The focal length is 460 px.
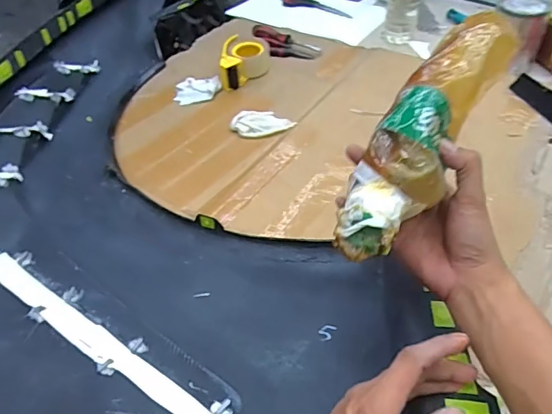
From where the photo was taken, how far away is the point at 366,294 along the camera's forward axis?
21.41 inches

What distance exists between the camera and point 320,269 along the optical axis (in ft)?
1.93

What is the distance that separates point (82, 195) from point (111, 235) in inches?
4.31

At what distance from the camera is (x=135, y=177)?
2.554 ft

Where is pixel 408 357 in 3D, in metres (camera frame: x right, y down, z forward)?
(0.095, 0.108, 0.332)

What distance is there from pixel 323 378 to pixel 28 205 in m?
0.50

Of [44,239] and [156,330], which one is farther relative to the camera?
[44,239]

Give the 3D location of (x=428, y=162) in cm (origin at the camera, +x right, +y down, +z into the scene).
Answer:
(11.4, -3.3, 34.5)

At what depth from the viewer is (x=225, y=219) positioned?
73.5 cm

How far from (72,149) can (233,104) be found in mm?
329

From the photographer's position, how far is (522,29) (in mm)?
952

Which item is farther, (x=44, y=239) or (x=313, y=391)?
(x=44, y=239)

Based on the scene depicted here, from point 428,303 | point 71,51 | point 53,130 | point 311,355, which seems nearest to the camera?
point 428,303

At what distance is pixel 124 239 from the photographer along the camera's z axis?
655 mm

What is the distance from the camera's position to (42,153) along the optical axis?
0.79 meters

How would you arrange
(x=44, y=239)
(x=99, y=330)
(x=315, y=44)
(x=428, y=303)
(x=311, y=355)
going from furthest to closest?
1. (x=315, y=44)
2. (x=44, y=239)
3. (x=99, y=330)
4. (x=311, y=355)
5. (x=428, y=303)

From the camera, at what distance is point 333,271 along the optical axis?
0.58 meters

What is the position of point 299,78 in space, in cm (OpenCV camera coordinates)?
(5.2, -28.6, 102.5)

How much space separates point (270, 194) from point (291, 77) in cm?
36.4

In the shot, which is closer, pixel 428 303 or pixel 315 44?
pixel 428 303

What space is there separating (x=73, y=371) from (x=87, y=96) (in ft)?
2.12

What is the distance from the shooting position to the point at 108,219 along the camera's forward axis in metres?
0.69

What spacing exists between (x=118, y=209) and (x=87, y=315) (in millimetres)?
194
